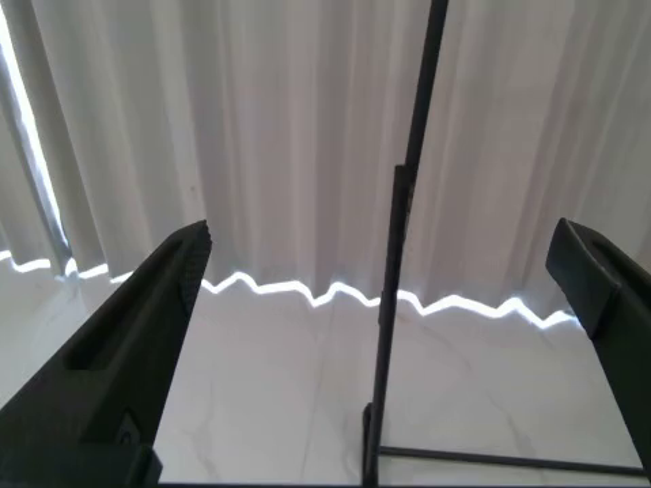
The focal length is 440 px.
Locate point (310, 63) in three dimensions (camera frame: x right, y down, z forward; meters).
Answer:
(-0.034, -0.444, 1.096)

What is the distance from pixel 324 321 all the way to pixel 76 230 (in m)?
0.875

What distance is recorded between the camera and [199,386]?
122.2cm

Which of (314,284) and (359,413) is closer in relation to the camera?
(359,413)

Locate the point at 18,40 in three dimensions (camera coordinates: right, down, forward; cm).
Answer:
(-79.4, -52.9, 118.3)

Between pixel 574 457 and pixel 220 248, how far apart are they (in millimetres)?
1149

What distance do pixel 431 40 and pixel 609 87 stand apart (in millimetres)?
774

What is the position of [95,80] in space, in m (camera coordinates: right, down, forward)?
(-0.603, -0.430, 1.196)

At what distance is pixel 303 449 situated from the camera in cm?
107.5

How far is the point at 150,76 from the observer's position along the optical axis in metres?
1.157

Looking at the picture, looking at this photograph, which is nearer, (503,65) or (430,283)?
(503,65)

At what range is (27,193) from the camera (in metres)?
1.444

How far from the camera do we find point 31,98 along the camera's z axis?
127.6 cm

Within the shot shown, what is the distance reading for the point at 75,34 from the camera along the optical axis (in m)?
1.136

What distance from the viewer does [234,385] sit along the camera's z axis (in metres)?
1.228

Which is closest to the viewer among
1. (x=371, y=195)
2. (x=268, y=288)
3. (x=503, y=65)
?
(x=503, y=65)

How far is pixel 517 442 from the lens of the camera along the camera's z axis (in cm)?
110.0

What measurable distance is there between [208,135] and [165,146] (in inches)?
5.03

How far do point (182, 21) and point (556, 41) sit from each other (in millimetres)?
888

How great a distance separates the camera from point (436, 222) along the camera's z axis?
1.297m

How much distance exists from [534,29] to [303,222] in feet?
2.543

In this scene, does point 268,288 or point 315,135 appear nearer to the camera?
point 315,135

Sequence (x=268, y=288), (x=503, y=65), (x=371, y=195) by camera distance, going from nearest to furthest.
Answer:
(x=503, y=65), (x=371, y=195), (x=268, y=288)
